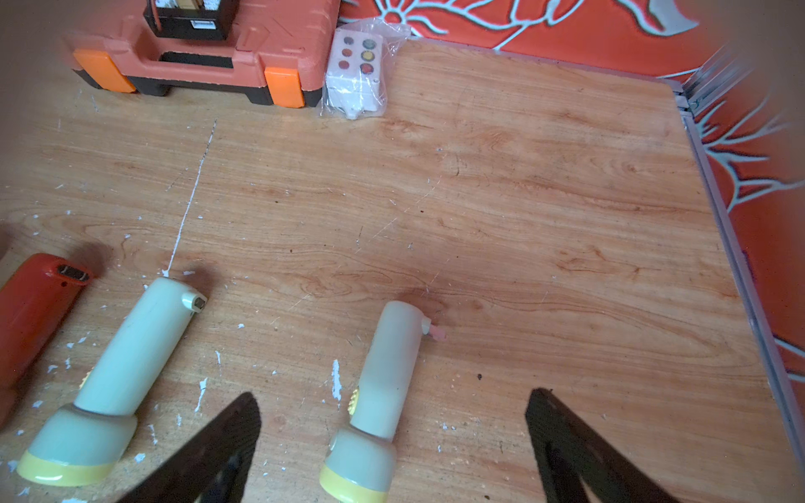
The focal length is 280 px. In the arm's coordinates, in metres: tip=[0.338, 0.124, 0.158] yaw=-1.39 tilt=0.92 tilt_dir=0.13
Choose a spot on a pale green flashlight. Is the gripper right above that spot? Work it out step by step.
Pale green flashlight: at (130, 369)
Going straight down, the gripper lands at: (385, 398)
Error right in the picture ≈ -0.177 m
Error up in the picture ≈ 0.016 m
Picture right, in the arm's axes = (cos(yaw), sin(yaw)) = (cos(-1.39), sin(-1.39)) = (0.180, -0.984)
Picture up, in the arm's axes = (-sin(yaw), cos(yaw)) = (0.984, 0.180)
Move = error right · picture right + error up · picture up = -0.177 · (0.180, -0.984) + 0.016 · (0.984, 0.180) = (-0.016, 0.177) m
Goal = tip + move = (0.338, 0.124) + (-0.016, 0.177) = (0.322, 0.301) m
Length of the move = √((-0.016)² + 0.177²) = 0.178 m
Lined up (within 0.02 m)? 0.178 ≥ 0.02, so no
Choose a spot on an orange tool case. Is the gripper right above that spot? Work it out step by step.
Orange tool case: at (209, 56)
Going straight down, the gripper lands at: (385, 398)
Error right in the picture ≈ -0.198 m
Error up in the picture ≈ 0.309 m
Picture right, in the arm's axes = (cos(yaw), sin(yaw)) = (cos(-1.39), sin(-1.39)) = (0.180, -0.984)
Picture up, in the arm's axes = (-sin(yaw), cos(yaw)) = (0.984, 0.180)
Move = error right · picture right + error up · picture up = -0.198 · (0.180, -0.984) + 0.309 · (0.984, 0.180) = (0.268, 0.250) m
Goal = tip + move = (0.338, 0.124) + (0.268, 0.250) = (0.606, 0.374) m
Length of the move = √(0.268² + 0.250²) = 0.367 m
Lined up (within 0.02 m)? 0.367 ≥ 0.02, so no
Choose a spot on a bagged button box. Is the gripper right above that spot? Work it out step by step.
Bagged button box: at (357, 74)
Going straight down, the gripper lands at: (385, 398)
Error right in the picture ≈ -0.037 m
Error up in the picture ≈ 0.297 m
Picture right, in the arm's axes = (cos(yaw), sin(yaw)) = (cos(-1.39), sin(-1.39)) = (0.180, -0.984)
Picture up, in the arm's axes = (-sin(yaw), cos(yaw)) = (0.984, 0.180)
Move = error right · picture right + error up · picture up = -0.037 · (0.180, -0.984) + 0.297 · (0.984, 0.180) = (0.286, 0.090) m
Goal = tip + move = (0.338, 0.124) + (0.286, 0.090) = (0.624, 0.214) m
Length of the move = √(0.286² + 0.090²) = 0.300 m
Lined up (within 0.02 m)? 0.300 ≥ 0.02, so no
